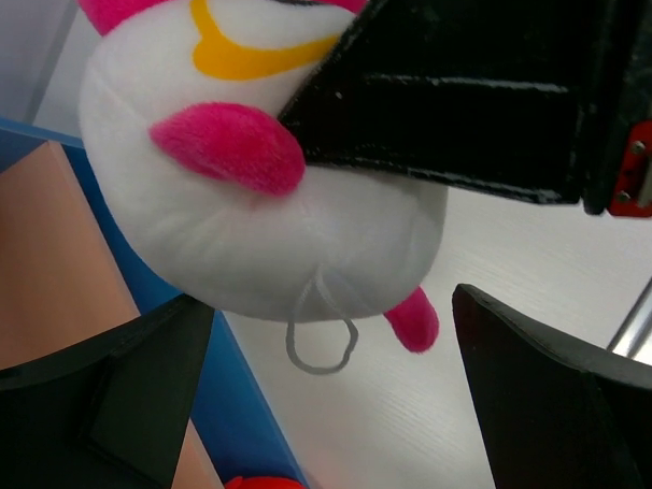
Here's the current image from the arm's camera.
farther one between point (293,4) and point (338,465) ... Point (338,465)
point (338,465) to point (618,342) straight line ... 312 mm
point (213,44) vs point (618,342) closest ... Point (213,44)
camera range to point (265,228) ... 106 mm
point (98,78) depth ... 101 mm
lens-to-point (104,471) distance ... 82 mm
